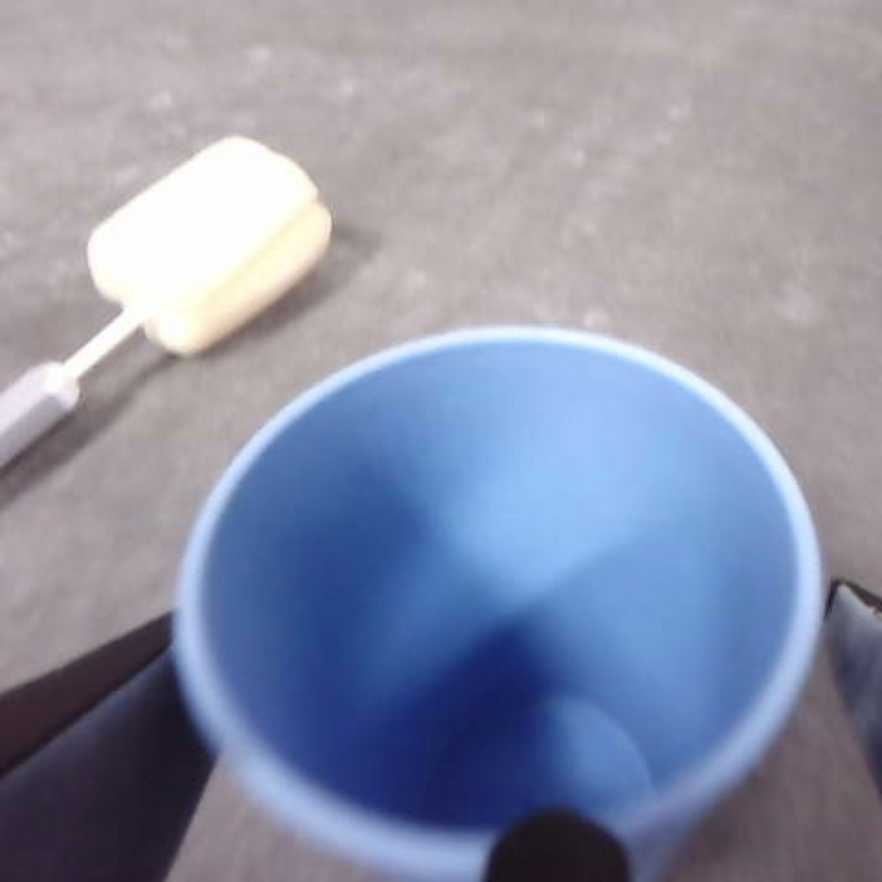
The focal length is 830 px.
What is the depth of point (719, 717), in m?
0.127
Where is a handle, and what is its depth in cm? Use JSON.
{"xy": [45, 394], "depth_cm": 26.4}
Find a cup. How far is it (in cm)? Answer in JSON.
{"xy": [498, 583], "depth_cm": 15.9}
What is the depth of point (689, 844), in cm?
18.1
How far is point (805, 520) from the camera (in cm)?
10.6
